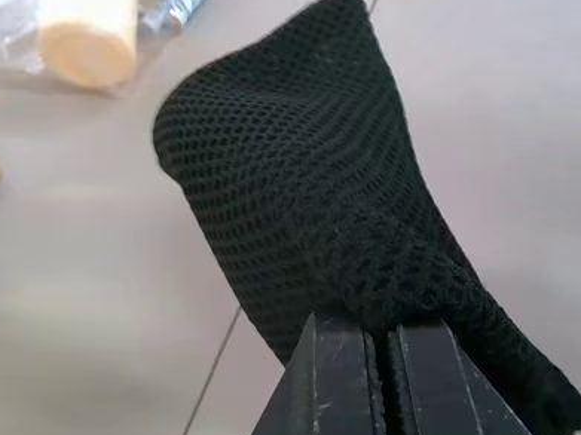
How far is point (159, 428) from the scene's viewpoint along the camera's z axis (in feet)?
0.811

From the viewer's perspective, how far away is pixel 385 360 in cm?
7.4

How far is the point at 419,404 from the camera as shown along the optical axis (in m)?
0.063

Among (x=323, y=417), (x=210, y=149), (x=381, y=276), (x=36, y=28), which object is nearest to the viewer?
(x=323, y=417)

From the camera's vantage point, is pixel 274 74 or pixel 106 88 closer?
pixel 274 74

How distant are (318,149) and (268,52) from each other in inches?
1.78

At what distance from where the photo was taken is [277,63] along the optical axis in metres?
0.155

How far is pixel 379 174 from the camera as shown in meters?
0.125

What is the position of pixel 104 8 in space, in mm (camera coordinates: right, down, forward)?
(-106, -120, 350)

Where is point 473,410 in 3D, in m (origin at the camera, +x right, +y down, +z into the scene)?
(0.020, 0.021, 0.063)

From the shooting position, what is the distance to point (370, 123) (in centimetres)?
14.0

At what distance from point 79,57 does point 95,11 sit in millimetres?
29

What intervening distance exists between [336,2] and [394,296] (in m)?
0.112

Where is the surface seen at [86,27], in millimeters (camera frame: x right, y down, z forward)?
(-114, -106, 342)

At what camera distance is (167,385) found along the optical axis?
259 millimetres

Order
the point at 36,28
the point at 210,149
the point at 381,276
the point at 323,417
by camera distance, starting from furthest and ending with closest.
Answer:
the point at 36,28 > the point at 210,149 > the point at 381,276 > the point at 323,417

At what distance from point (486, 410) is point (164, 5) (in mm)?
396

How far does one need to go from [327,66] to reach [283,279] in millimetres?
70

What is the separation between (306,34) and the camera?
16.1cm

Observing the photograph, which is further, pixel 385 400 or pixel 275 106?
pixel 275 106

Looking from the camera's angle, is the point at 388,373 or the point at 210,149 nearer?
the point at 388,373

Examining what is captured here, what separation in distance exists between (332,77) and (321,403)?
0.105 meters

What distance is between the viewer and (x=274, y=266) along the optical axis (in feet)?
0.364
